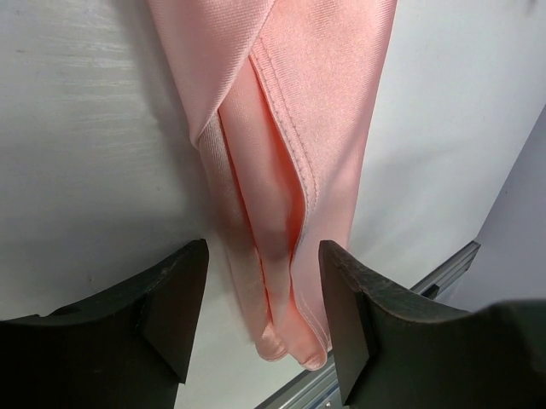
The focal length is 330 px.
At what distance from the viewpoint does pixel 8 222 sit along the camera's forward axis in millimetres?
95

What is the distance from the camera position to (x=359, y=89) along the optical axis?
0.140 metres

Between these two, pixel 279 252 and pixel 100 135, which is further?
pixel 279 252

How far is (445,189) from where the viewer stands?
367 millimetres

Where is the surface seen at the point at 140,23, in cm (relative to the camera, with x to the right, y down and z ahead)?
(-3.9, -5.3, 9.4)

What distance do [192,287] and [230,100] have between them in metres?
0.069

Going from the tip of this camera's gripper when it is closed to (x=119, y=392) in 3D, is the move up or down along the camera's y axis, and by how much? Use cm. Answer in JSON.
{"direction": "down", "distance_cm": 2.3}

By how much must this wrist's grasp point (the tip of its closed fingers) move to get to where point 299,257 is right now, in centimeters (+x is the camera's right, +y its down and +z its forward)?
(1.7, 0.8, 1.6)

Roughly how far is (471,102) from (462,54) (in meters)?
0.073

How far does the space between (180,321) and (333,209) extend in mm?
99

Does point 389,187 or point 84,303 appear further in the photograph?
point 389,187

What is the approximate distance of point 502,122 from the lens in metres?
0.404

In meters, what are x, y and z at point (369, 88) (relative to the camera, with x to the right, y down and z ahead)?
(0.041, -0.053, 0.145)

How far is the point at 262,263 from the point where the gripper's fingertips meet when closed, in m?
0.014

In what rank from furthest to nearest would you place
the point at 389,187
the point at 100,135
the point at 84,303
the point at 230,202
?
the point at 389,187 > the point at 230,202 > the point at 100,135 > the point at 84,303

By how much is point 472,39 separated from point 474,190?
0.276 meters

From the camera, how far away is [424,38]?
199mm

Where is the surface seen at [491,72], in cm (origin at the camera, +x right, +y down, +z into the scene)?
(19.7, -12.5, 30.0)

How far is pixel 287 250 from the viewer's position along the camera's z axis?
0.158 m

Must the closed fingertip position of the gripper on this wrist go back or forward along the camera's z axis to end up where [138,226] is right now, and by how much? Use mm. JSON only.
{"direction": "back", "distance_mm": 24}

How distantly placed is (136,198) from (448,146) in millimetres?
292

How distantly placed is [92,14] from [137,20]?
1.2 cm

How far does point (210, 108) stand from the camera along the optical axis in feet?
0.352

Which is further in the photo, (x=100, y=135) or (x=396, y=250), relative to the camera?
(x=396, y=250)

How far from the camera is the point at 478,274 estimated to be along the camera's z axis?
2.330 ft

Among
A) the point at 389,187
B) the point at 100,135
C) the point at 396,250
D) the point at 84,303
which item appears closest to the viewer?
the point at 84,303

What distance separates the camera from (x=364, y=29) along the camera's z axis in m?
0.129
